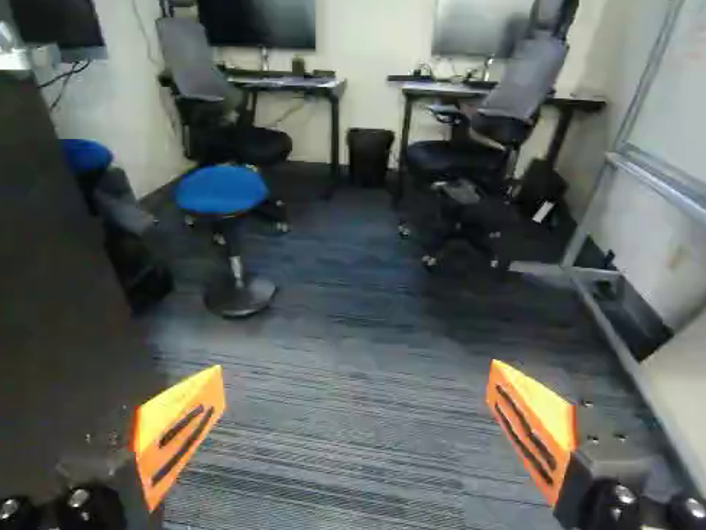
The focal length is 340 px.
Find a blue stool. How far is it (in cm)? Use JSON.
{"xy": [217, 194], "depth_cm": 119.5}
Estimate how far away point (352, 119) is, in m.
2.801
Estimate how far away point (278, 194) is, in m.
2.607
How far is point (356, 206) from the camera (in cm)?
250.0
